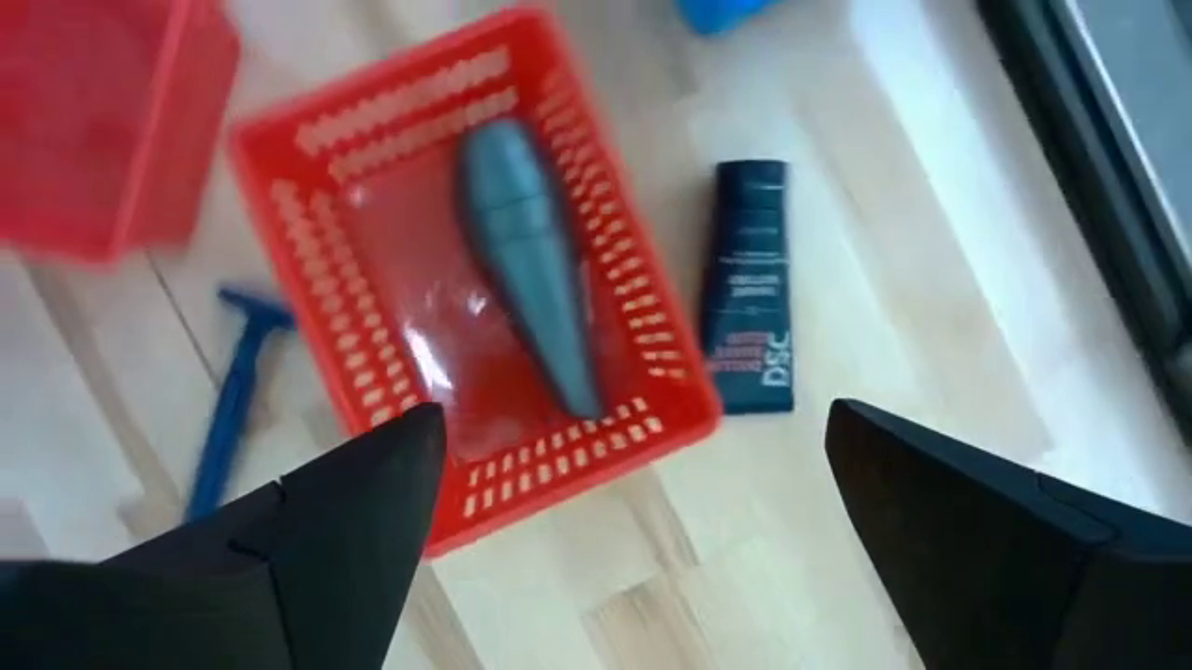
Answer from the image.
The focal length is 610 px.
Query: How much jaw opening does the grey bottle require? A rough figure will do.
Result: 0.03 meters
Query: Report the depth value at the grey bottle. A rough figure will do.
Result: 0.20 meters
